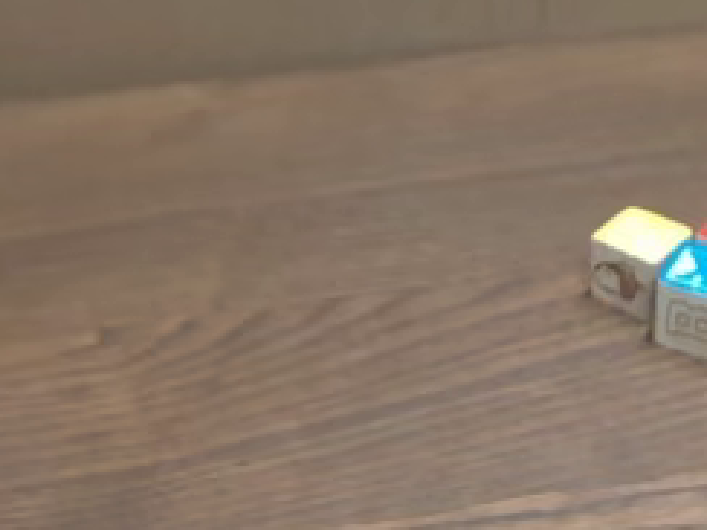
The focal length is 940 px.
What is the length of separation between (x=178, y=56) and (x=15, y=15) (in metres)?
0.10

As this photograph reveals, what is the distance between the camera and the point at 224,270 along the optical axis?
1.430 feet

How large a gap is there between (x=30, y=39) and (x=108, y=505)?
14.70 inches

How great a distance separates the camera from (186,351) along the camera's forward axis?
1.287ft

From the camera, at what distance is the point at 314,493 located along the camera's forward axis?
0.32 meters

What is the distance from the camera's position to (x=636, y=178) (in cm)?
46.4

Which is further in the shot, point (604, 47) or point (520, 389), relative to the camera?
point (604, 47)

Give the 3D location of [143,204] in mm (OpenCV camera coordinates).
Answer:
(-107, -32, 494)

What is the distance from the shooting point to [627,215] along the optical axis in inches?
15.13

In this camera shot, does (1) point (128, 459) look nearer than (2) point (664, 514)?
No

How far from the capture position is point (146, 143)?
55.0 centimetres

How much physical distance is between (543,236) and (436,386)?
110 millimetres

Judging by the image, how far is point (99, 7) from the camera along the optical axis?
1.948 feet

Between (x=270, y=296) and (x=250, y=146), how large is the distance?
14.3 centimetres

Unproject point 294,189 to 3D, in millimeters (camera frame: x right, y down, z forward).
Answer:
(-29, -39, 489)

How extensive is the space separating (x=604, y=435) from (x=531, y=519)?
45mm

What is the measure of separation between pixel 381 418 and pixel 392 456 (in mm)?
19

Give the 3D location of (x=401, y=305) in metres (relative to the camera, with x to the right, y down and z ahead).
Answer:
(0.021, 0.017, 0.401)

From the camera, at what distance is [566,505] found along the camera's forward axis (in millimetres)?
307

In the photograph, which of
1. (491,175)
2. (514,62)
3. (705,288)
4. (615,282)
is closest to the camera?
(705,288)

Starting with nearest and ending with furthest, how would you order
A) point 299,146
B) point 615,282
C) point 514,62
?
point 615,282 < point 299,146 < point 514,62

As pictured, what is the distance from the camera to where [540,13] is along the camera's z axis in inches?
23.83

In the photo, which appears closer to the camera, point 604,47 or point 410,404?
point 410,404
